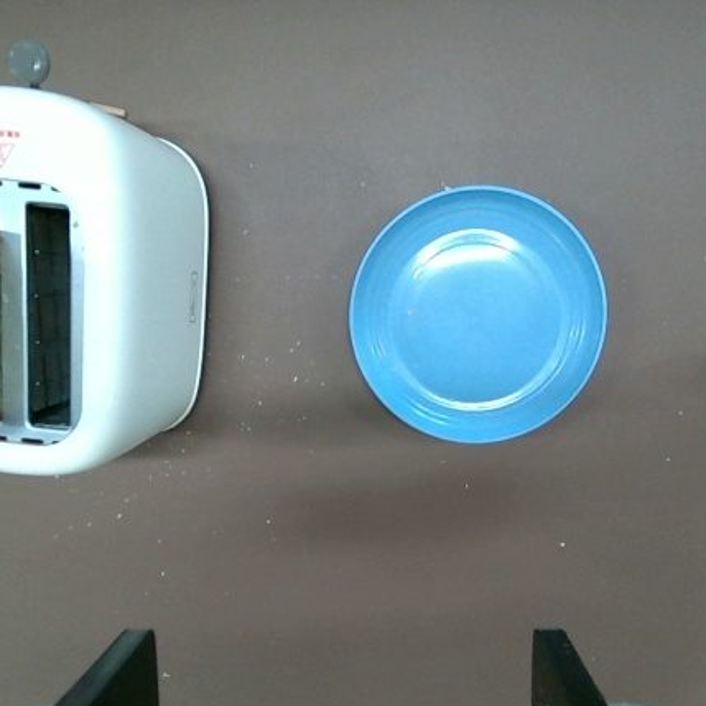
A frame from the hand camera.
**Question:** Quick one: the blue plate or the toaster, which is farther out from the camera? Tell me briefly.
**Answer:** The blue plate is deeper.

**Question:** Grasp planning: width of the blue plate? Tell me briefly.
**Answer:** Just about 19.7 centimetres.

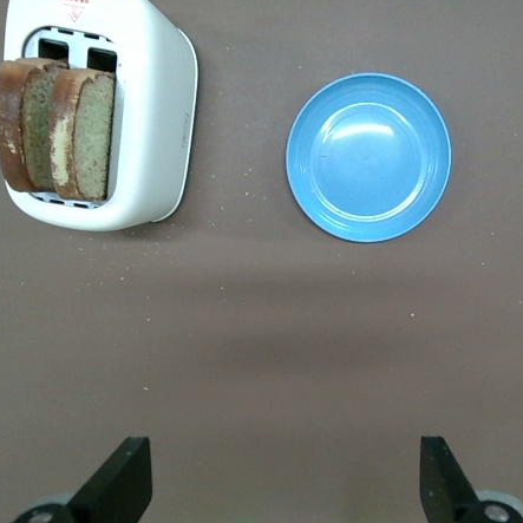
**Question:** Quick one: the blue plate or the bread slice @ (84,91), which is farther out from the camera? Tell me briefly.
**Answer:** The blue plate is deeper.

